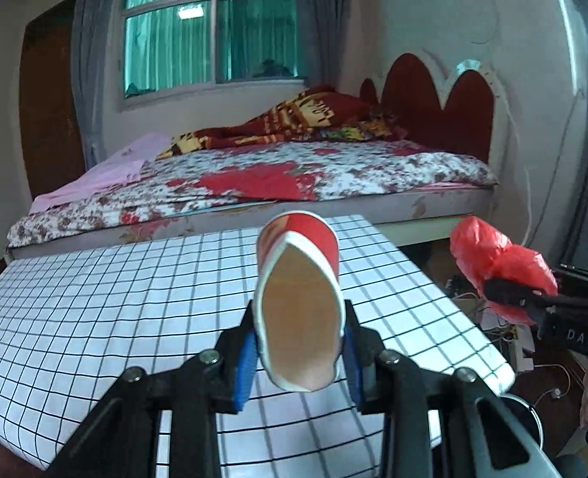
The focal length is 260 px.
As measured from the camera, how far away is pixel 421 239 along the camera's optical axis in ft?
2.84

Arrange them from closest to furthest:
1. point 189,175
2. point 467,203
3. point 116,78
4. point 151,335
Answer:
point 151,335
point 189,175
point 467,203
point 116,78

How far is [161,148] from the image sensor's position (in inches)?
52.60

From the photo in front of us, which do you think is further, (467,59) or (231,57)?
(231,57)

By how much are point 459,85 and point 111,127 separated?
240.1 centimetres

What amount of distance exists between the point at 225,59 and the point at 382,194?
184.8 cm

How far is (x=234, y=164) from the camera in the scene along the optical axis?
2.892 feet

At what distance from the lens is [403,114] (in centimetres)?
137.9

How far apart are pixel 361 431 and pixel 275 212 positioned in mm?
554

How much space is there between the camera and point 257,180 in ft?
2.29

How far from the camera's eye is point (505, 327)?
0.70 meters

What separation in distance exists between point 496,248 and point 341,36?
225.4cm

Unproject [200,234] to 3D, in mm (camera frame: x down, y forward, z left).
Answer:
(-12, 602, 225)

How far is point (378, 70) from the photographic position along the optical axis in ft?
5.15

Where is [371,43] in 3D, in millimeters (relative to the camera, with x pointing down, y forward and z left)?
(-1557, 1577, -607)

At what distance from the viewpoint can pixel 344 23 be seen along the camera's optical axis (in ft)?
5.24

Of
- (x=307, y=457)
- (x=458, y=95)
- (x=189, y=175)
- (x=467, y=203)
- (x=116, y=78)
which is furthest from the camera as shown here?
(x=116, y=78)

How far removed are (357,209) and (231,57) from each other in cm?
187.0

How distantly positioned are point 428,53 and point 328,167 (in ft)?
3.57

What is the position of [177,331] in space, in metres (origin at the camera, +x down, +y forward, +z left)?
(0.133, 0.335, 0.169)

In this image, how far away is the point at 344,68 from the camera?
1811 mm

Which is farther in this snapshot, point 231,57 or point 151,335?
point 231,57

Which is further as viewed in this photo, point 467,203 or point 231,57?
point 231,57
